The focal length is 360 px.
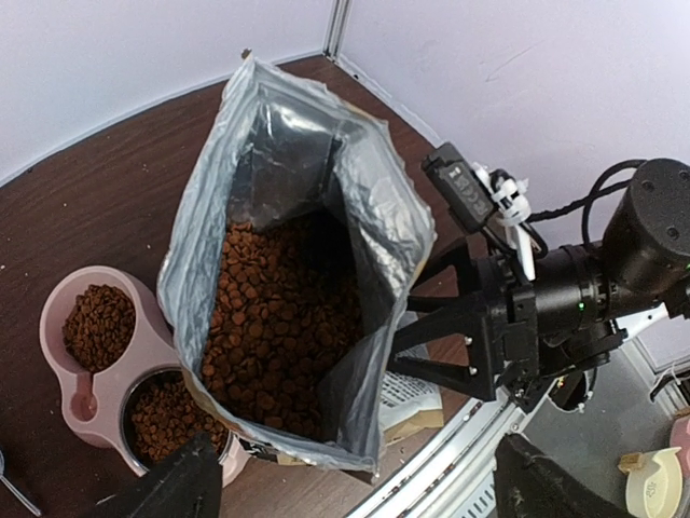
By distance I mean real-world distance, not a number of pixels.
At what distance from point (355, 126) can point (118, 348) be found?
0.332m

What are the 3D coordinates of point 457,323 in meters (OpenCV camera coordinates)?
(0.055, 0.029, 0.188)

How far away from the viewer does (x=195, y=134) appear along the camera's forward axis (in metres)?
0.540

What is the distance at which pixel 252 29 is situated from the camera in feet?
1.952

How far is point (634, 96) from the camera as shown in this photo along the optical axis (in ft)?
1.242

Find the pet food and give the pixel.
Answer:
(281, 325)

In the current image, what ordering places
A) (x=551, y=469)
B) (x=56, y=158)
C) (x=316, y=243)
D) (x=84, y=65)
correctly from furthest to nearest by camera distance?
(x=56, y=158), (x=84, y=65), (x=316, y=243), (x=551, y=469)

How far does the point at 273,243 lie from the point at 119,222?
31.8 cm

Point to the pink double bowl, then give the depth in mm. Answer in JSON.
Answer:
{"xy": [81, 405], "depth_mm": 288}

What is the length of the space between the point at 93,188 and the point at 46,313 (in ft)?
0.757

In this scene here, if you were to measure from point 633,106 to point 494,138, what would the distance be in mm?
271

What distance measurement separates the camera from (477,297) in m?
0.191

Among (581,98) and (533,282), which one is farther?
(581,98)

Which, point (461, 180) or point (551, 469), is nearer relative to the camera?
point (551, 469)

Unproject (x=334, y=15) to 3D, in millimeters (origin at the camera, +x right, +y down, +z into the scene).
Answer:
(-46, -577, 686)

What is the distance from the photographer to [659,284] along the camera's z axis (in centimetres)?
14.6

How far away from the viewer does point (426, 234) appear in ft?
0.530

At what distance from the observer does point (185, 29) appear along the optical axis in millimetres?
502

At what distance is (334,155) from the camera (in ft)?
0.667
